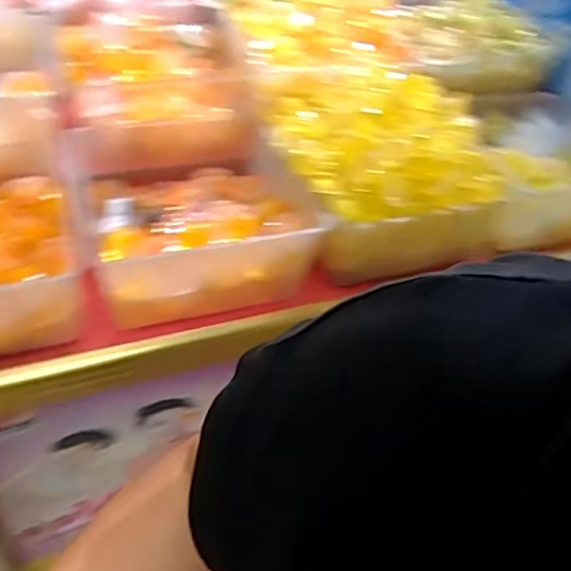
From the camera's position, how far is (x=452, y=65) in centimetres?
103.1

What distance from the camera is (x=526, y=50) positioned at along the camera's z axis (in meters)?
1.077

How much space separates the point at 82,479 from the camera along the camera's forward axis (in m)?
0.997

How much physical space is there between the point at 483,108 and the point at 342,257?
440 mm

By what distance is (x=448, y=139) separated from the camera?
854 mm

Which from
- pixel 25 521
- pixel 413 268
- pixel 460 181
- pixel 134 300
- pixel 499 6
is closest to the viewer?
pixel 134 300

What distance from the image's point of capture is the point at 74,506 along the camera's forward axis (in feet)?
3.417

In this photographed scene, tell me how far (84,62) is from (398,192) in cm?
56.7

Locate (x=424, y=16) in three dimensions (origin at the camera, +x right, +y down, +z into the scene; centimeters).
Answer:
(26.1, -50.3, 110.4)

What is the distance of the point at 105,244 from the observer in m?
0.796

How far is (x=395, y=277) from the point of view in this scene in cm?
91.7

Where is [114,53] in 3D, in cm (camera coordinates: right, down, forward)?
(-27.5, -37.4, 94.7)

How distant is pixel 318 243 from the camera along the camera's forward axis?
0.779m

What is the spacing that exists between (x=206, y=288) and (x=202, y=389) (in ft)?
0.694

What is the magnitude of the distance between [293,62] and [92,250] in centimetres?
45.9

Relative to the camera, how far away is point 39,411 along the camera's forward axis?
2.609 feet

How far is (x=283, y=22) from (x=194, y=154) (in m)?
0.335

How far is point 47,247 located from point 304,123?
15.88 inches

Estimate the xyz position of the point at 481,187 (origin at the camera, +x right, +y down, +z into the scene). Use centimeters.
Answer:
(27.9, -13.9, 84.3)

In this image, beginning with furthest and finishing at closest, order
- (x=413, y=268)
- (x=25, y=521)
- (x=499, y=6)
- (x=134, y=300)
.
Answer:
(x=499, y=6)
(x=25, y=521)
(x=413, y=268)
(x=134, y=300)

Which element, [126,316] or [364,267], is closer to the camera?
[126,316]

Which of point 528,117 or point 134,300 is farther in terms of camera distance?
point 528,117

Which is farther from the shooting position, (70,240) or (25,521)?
(25,521)
